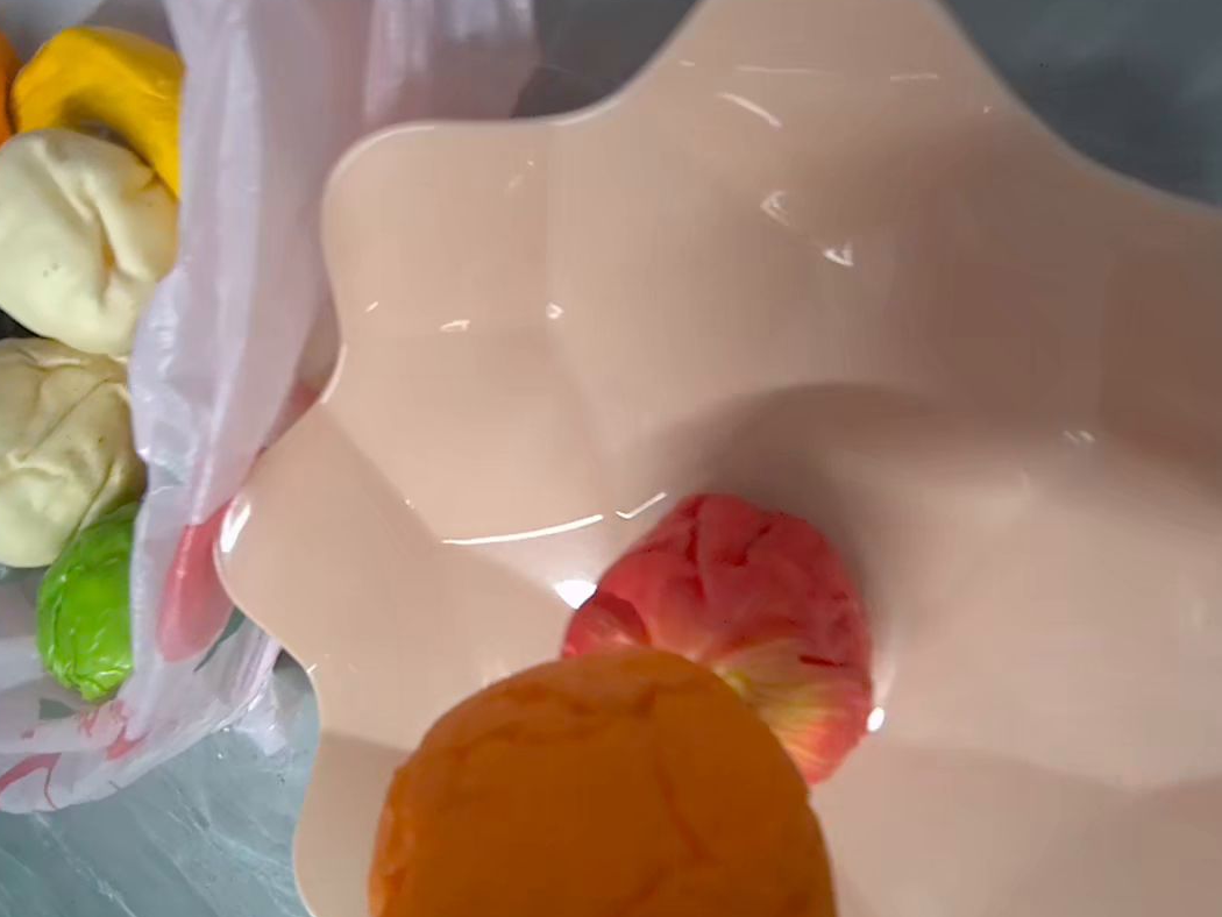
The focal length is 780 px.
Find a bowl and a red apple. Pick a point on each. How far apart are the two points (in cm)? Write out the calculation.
Bowl: pixel (1116, 418), depth ≈ 14.5 cm
Red apple: pixel (736, 592), depth ≈ 15.3 cm
Difference across the image ≈ 7.5 cm
Depth difference = 15.3 - 14.5 = 0.8 cm
Straight-line distance = sqrt(difference across the image^2 + depth difference^2) = sqrt(7.5^2 + 0.8^2) = 7.5 cm
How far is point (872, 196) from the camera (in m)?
0.152
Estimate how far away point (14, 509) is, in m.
0.261
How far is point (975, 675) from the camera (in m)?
0.185
